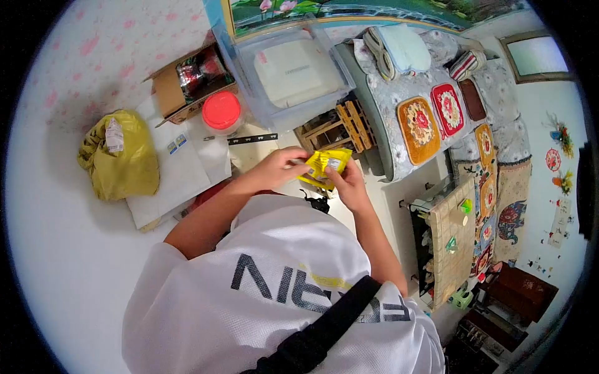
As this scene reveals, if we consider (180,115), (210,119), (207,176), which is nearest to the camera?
(210,119)

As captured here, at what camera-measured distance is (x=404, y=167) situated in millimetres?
1010

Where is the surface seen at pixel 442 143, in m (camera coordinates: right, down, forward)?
(1.017, -0.335, 1.062)

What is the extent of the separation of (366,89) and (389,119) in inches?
8.16

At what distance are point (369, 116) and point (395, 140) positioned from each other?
0.20 meters

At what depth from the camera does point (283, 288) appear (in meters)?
0.18

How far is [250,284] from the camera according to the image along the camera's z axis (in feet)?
0.57

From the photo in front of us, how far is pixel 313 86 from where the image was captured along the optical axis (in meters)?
0.66

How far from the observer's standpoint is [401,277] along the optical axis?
0.35 m

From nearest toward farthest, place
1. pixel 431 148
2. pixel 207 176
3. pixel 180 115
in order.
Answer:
pixel 180 115 < pixel 207 176 < pixel 431 148

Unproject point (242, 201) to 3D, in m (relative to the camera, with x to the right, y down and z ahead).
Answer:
(-0.116, 0.023, 0.378)

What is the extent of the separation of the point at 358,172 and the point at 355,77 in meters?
0.80

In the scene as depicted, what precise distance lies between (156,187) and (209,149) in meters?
0.28

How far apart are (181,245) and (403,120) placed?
3.663ft

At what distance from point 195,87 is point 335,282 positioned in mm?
722

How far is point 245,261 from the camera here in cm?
19.4

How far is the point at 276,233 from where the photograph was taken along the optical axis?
26.6 cm

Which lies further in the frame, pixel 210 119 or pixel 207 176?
pixel 207 176

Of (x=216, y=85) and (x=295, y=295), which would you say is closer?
(x=295, y=295)

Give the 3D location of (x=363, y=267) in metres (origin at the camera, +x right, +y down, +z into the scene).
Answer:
(0.095, 0.115, 0.261)

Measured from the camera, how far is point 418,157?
3.200 ft

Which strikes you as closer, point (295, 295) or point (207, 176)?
point (295, 295)

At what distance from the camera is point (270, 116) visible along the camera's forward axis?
1.759 feet
